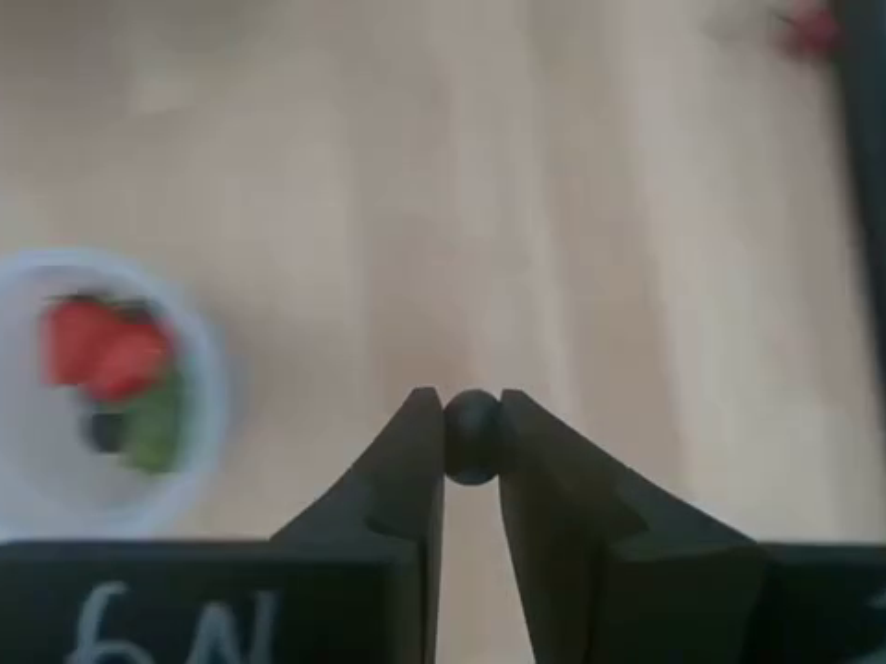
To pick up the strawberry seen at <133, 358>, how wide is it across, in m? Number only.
0.02
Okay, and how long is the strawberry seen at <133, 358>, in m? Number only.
0.03
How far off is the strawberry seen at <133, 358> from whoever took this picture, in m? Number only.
0.23
